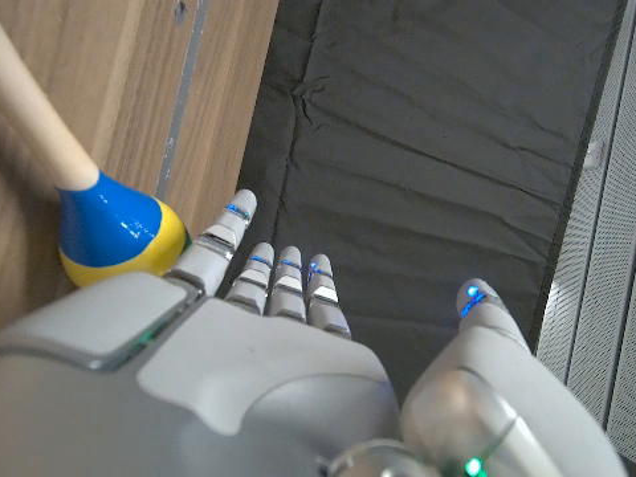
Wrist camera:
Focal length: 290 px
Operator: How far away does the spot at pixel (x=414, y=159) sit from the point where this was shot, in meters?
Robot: Around 0.675 meters
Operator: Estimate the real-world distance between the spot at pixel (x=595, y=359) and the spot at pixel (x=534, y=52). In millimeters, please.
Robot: Around 1245 millimeters
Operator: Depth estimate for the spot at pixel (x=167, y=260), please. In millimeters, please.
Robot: Around 163 millimeters
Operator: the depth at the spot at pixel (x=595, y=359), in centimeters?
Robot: Around 117.8 centimeters
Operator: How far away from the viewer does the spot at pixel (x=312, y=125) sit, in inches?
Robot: Around 24.4 inches
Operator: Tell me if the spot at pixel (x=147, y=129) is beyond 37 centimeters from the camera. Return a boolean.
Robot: False
